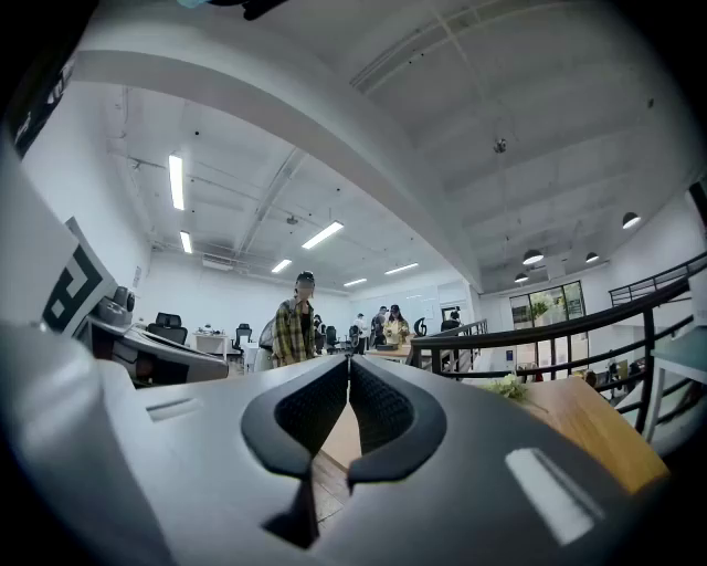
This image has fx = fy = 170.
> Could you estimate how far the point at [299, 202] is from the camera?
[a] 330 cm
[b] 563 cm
a
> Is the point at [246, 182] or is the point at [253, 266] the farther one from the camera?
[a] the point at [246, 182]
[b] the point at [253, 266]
b
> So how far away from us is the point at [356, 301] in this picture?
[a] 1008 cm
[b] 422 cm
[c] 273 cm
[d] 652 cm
d
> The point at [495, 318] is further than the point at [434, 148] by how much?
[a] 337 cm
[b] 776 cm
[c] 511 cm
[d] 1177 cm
a
